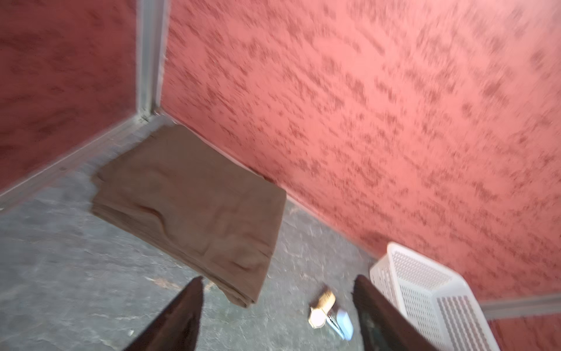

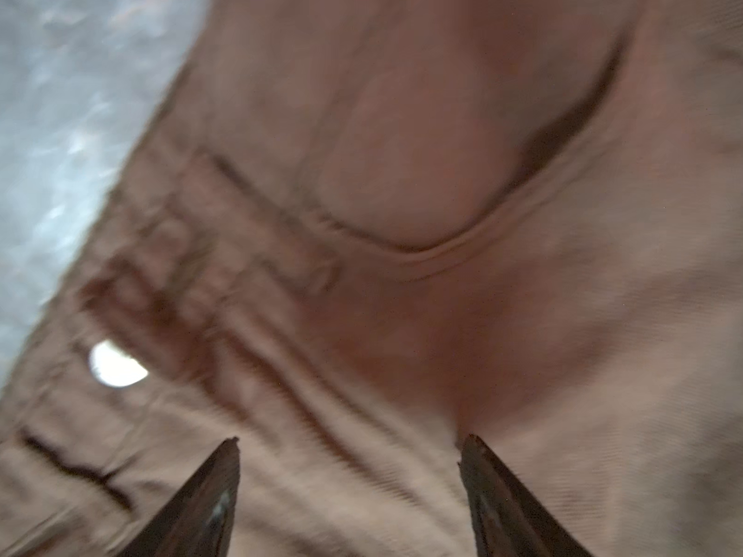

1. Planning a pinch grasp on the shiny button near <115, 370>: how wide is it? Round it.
2cm
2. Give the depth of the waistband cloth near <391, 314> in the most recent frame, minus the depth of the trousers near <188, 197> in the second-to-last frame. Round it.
-27cm
